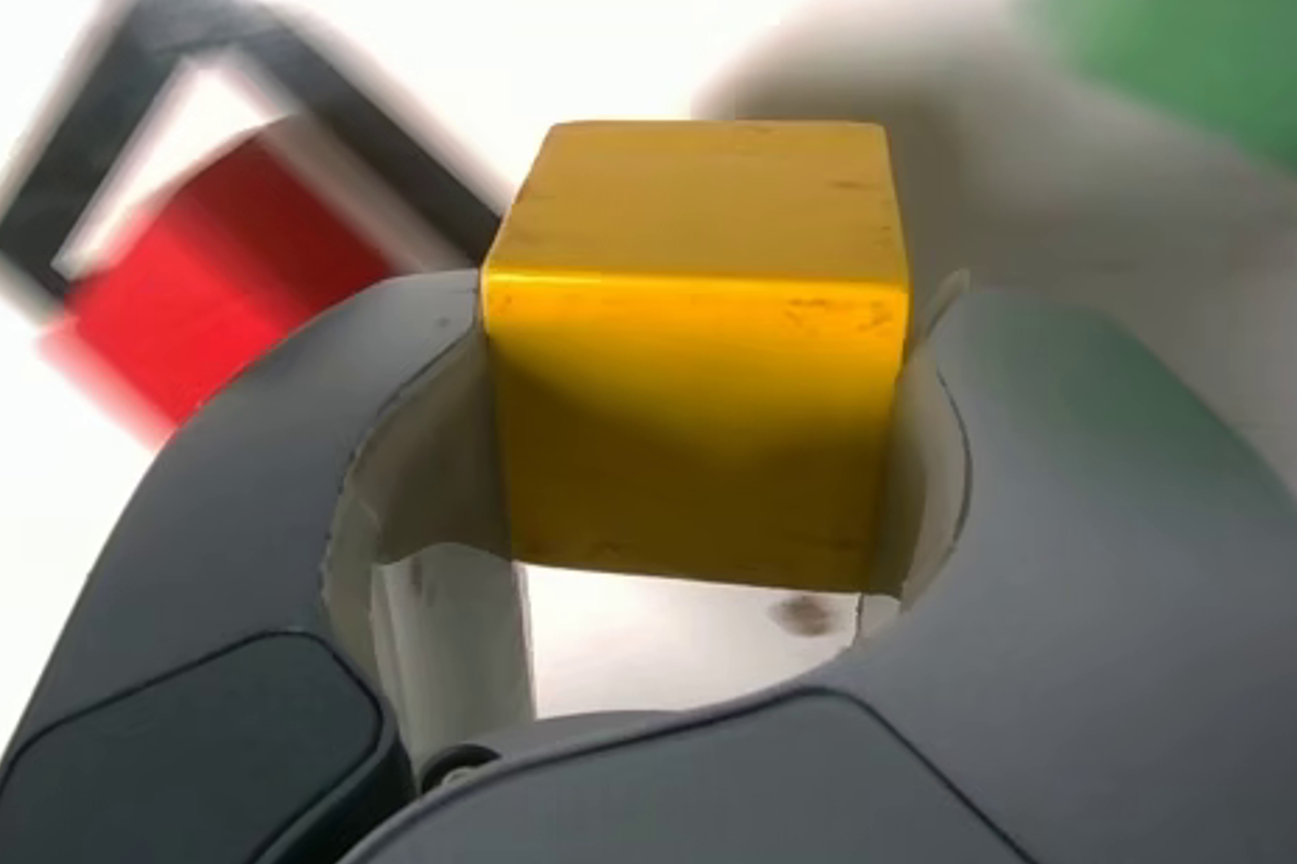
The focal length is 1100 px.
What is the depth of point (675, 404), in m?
0.105
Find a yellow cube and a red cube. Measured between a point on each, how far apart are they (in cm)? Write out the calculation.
Yellow cube: pixel (700, 345), depth ≈ 10.1 cm
Red cube: pixel (211, 267), depth ≈ 17.7 cm
Gap across the image ≈ 6.7 cm
Depth gap = 17.7 - 10.1 = 7.6 cm
Straight-line distance = √(gap across the image² + depth gap²) = √(6.7² + 7.6²) = 10.1 cm
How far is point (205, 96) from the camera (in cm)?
20.5
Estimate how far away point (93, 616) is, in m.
0.078
